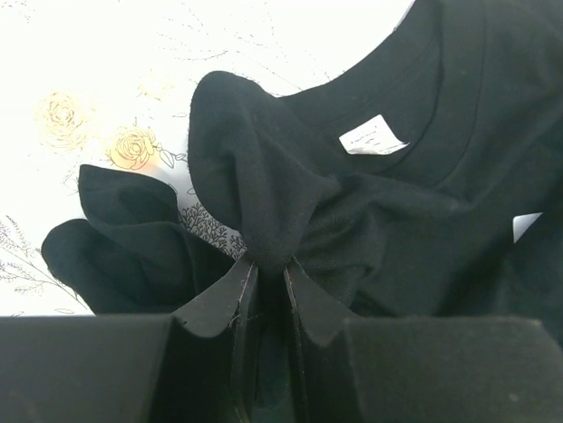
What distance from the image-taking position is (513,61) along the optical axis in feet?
0.722

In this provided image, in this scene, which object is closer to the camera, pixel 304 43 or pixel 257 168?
pixel 257 168

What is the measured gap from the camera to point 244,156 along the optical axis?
0.471 feet

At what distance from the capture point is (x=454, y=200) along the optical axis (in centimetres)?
20.6

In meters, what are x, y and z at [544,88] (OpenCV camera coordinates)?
(0.158, -0.074, 0.217)

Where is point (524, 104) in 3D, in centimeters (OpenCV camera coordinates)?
(14.5, -6.4, 21.5)

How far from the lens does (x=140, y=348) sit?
0.102 ft

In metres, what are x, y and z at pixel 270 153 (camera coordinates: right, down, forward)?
(-0.005, -0.025, 0.152)

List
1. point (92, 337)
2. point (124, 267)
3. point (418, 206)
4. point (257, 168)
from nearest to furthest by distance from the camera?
point (92, 337)
point (257, 168)
point (124, 267)
point (418, 206)

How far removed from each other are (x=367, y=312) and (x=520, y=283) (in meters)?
0.088

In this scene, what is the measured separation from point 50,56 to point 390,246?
22.4 centimetres

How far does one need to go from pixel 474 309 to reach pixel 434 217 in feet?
0.191

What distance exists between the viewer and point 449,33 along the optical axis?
0.713ft

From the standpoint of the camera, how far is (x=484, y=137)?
0.710 ft

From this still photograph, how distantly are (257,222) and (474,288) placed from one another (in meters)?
0.149

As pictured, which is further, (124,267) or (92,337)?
(124,267)

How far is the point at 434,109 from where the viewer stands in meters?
0.219

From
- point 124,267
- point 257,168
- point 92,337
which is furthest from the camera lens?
point 124,267

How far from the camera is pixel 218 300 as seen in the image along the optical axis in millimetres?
90

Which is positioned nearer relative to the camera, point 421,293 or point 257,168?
point 257,168

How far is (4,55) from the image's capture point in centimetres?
19.7

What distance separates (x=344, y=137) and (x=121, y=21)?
0.484ft

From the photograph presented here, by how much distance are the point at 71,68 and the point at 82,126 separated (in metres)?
0.034
